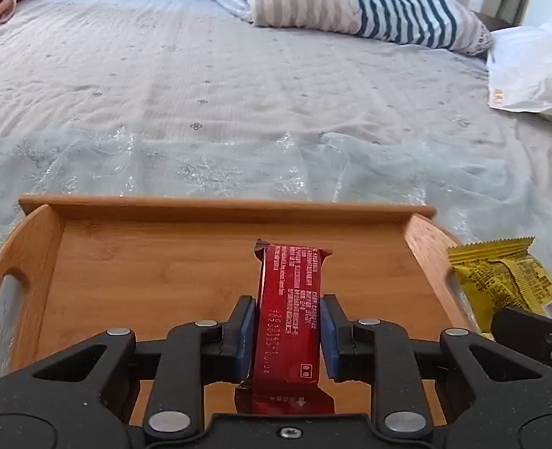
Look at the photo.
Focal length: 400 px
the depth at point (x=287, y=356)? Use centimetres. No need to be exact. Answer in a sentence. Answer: The camera is separated from point (x=287, y=356) by 14 centimetres.
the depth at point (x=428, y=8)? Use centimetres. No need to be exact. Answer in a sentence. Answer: The camera is separated from point (x=428, y=8) by 111 centimetres.
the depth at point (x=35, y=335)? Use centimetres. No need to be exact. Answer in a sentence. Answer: The camera is separated from point (x=35, y=335) by 21 centimetres.
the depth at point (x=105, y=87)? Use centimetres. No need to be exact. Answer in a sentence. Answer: The camera is separated from point (x=105, y=87) by 51 centimetres.
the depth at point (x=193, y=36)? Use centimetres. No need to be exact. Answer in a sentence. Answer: The camera is separated from point (x=193, y=36) by 76 centimetres.
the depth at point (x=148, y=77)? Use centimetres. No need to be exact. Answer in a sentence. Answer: The camera is separated from point (x=148, y=77) by 55 centimetres.
